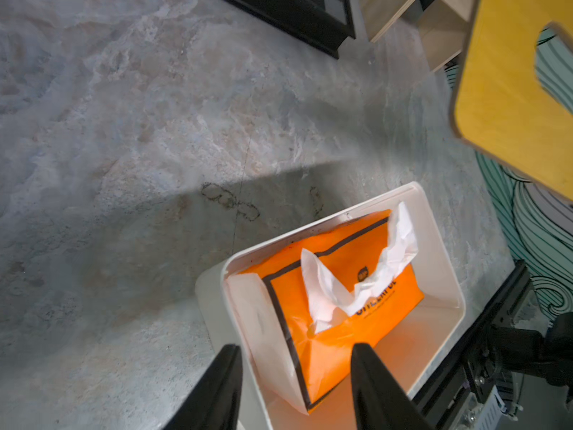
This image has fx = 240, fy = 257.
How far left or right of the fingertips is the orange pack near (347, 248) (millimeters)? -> 38 mm right
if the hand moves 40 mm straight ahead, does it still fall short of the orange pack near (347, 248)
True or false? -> true
